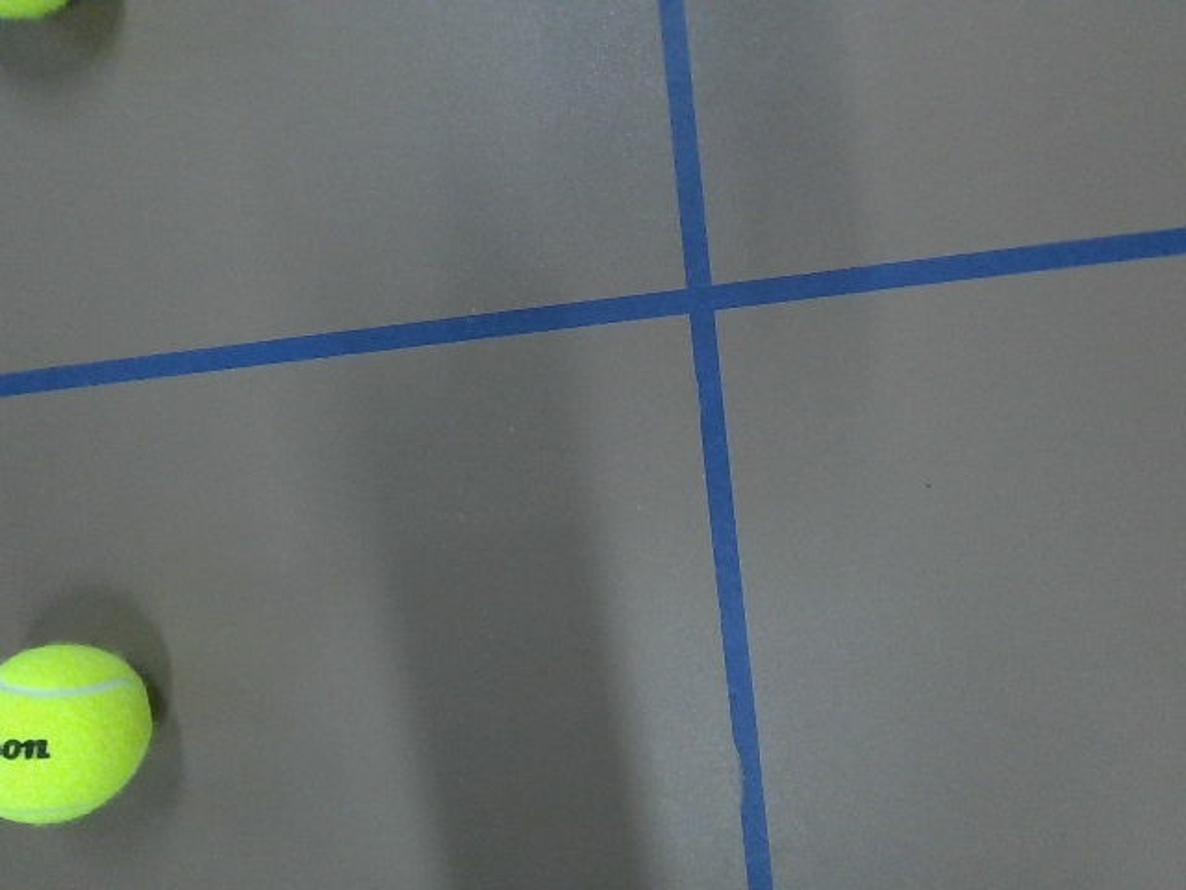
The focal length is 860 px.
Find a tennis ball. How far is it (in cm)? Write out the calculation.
Position in the image: (76, 714)
Opposite edges: (75, 646), (75, 818)
Size in the image = 818 − 646 = 172 px
Physical size ≈ 6.5 cm
Depth = focal length × physical size / size in the image = 860 × 6.5 / 172 = 32.5 cm
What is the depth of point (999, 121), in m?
0.333
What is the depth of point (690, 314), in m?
0.347
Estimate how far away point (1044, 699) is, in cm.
33.8
